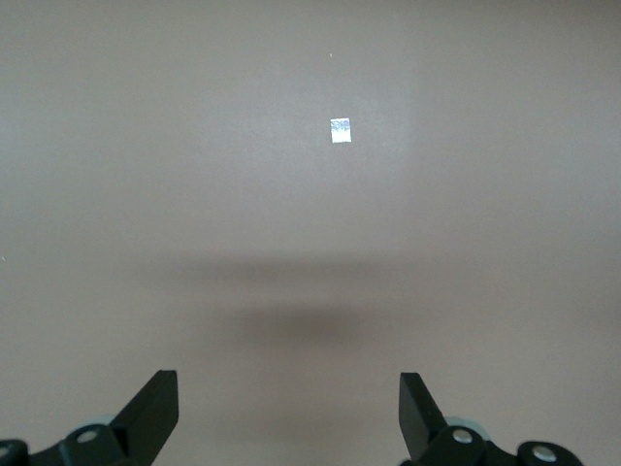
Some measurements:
What's the camera depth reading for point (461,376)? Answer in centimeters. Return JSON.
Answer: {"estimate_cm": 53.0}
Report the depth value at point (432,289). Answer in centimeters. Return JSON.
Answer: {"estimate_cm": 51.4}
Camera-to-point (562,177) range? Answer in centimeters. Return JSON.
Answer: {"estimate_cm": 49.8}
Can you measure point (548,190) to point (562,177)? Answer in centimeters. Return JSON.
Answer: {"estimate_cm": 2.5}
What's the distance from my viewpoint to point (412,66)? Answer in centimeters. Return JSON.
Answer: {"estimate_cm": 47.8}
What distance is point (198,323) from the camera at? Answer in centimeters. Return JSON.
Answer: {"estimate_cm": 51.5}
Quick one: depth of point (339,361)? Answer in centimeters. Return JSON.
Answer: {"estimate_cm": 52.5}
